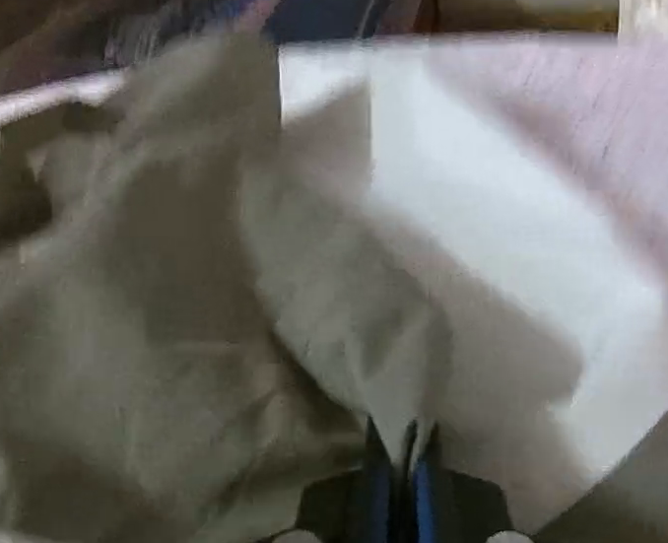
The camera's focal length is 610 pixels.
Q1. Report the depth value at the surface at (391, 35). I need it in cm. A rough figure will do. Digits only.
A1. 138

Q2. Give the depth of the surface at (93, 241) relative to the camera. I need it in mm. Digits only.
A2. 206

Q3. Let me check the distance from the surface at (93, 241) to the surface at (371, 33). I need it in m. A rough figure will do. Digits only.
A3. 1.18

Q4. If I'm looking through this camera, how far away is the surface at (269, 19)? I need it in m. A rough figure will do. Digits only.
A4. 1.30

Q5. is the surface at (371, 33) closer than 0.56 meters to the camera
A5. nope

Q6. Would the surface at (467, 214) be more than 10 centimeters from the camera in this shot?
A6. yep

